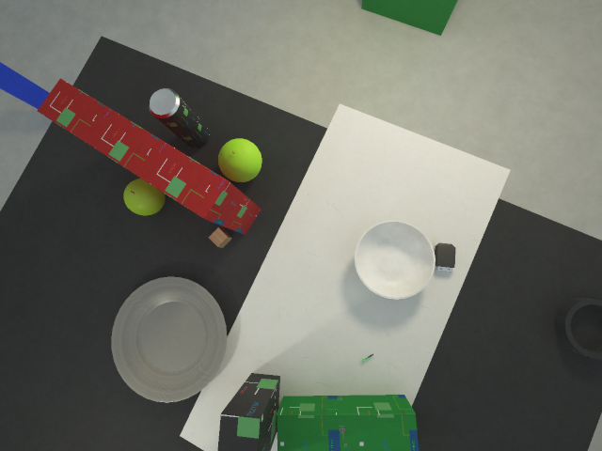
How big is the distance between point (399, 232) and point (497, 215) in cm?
17.9

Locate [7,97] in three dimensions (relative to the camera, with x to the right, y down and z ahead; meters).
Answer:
(-1.388, -0.608, 1.453)

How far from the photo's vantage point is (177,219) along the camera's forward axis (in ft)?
1.993

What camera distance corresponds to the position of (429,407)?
518 mm

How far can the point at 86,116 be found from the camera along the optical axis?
0.436 metres

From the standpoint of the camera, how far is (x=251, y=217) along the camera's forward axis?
0.567m

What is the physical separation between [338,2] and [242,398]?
155.9cm

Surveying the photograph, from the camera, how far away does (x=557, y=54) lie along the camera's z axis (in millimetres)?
1231

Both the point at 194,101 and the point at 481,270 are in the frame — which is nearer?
the point at 481,270

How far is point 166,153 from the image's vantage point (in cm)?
41.6

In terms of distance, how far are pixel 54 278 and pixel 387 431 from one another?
0.673 meters

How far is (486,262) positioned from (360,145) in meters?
0.311

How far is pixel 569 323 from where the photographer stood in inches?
19.44

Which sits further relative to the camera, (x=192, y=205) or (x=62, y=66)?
(x=62, y=66)

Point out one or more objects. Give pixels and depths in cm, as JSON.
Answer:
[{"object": "box", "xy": [346, 423], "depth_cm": 46.1}, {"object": "plug", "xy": [445, 256], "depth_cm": 53.8}, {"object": "can", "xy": [179, 117], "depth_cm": 51.1}]

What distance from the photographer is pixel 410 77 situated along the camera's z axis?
127.6 centimetres

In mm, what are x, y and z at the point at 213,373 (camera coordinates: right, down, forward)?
(-153, 261, 540)
